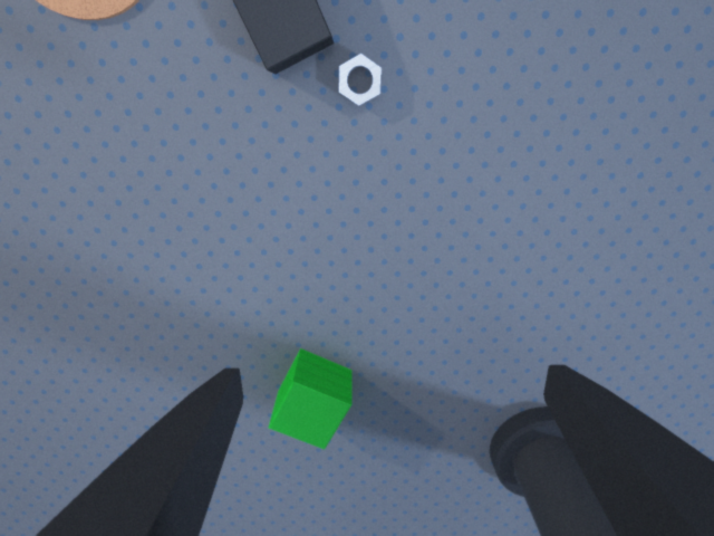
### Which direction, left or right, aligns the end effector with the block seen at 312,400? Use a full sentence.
The block seen at 312,400 is positioned to the gripper's left.

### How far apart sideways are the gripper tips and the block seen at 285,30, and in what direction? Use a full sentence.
Seen from the wrist camera, the block seen at 285,30 is offset from the fingertips by 5.4 cm to the left.

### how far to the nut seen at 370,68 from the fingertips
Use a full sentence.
The straight-line distance between the gripper tips and the nut seen at 370,68 is 20.2 cm.

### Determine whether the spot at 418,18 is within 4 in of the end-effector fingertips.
no

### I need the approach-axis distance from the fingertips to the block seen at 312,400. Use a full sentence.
Only counting the approach direction, the block seen at 312,400 is forward of the fingertip plane by 13.5 cm.

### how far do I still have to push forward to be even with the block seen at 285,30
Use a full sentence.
The fingertips would draw even with the block seen at 285,30 after a forward move of 15.5 cm.

